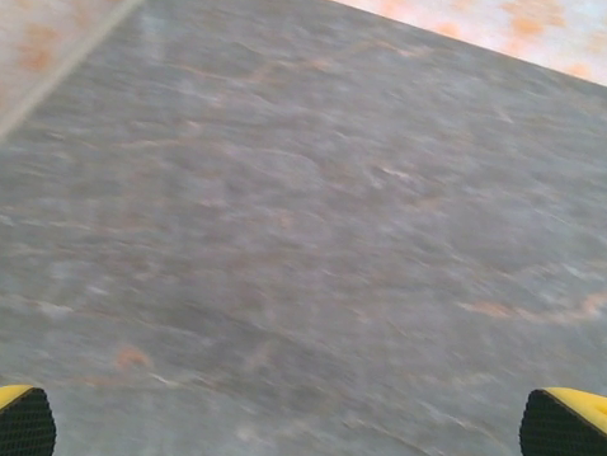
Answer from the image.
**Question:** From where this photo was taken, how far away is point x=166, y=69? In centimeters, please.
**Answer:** Approximately 44.2 centimeters

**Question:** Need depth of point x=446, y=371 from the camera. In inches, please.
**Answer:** Approximately 12.5 inches

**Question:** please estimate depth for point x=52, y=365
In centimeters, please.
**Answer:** Approximately 28.3 centimeters

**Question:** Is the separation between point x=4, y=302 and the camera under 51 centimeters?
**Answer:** Yes

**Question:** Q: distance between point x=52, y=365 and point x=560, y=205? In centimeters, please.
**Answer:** Approximately 39.4 centimeters

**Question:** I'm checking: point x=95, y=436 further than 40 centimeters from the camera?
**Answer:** No

